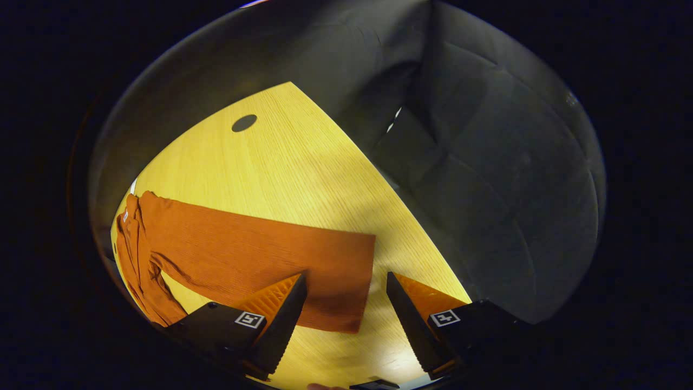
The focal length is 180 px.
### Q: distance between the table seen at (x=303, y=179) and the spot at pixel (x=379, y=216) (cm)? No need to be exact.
10

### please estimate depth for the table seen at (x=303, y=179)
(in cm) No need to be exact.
20

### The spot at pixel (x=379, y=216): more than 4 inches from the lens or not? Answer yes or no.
yes

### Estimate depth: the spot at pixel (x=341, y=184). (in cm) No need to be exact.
19

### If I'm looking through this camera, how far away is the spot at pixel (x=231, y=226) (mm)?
171

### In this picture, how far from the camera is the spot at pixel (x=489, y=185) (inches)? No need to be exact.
13

